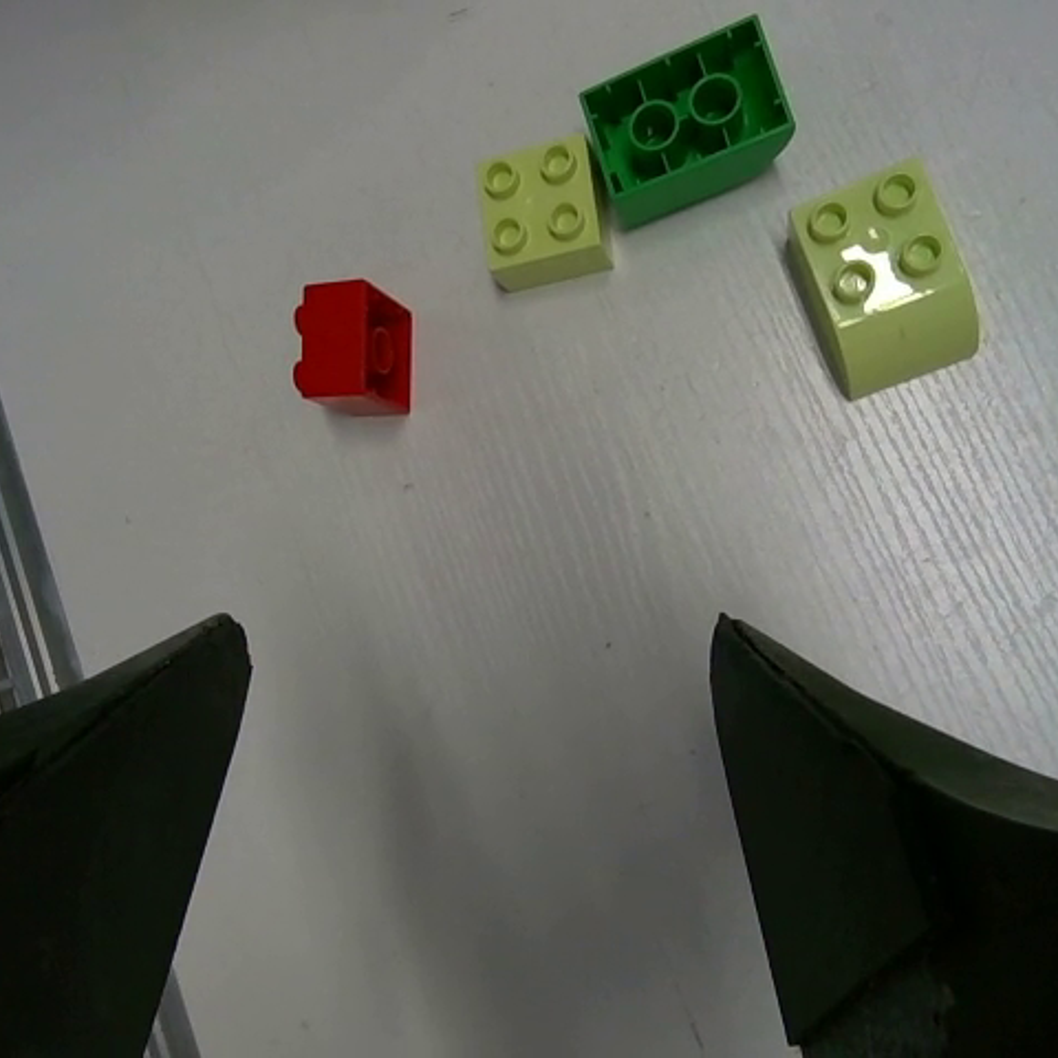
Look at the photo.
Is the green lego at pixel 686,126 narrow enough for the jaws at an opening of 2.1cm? no
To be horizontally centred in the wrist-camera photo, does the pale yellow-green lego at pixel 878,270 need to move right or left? left
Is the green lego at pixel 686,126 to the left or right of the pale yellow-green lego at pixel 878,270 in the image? left
